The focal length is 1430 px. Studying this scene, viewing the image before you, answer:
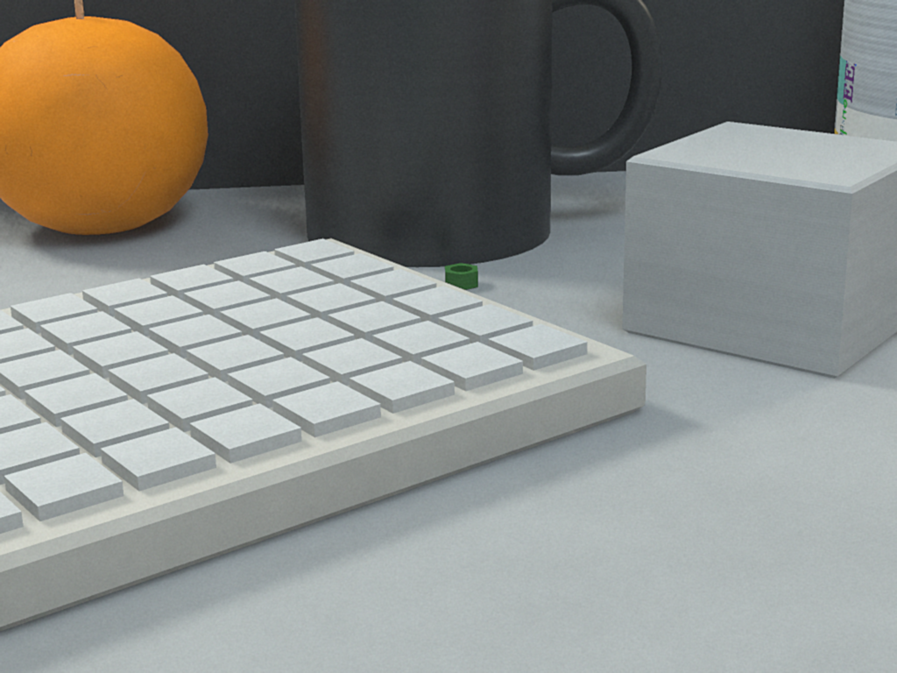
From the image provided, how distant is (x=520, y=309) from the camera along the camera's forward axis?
1.306 ft

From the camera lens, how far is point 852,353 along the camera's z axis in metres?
0.349

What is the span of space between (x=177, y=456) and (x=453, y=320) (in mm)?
92

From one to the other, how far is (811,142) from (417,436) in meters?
0.151

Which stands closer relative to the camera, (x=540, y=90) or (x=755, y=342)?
(x=755, y=342)

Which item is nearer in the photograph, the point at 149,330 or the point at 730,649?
the point at 730,649

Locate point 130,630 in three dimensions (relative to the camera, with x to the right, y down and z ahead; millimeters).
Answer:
(-54, 50, 243)

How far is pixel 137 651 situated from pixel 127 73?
9.87 inches

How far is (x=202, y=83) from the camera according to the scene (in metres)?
0.522

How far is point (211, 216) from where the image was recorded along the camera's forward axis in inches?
19.63

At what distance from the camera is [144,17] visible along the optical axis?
0.512 metres

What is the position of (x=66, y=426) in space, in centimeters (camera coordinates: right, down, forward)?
(-7.6, 1.8, 28.6)

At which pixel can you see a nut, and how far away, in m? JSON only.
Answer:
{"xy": [462, 276], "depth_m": 0.413}

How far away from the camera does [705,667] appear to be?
0.230 meters

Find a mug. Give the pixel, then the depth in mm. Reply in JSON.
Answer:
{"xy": [447, 123], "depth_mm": 423}

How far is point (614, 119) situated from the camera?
543 mm

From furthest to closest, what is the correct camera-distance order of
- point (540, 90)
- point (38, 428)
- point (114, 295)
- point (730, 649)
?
1. point (540, 90)
2. point (114, 295)
3. point (38, 428)
4. point (730, 649)

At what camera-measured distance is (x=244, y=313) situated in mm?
347

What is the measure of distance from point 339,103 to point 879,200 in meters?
0.165
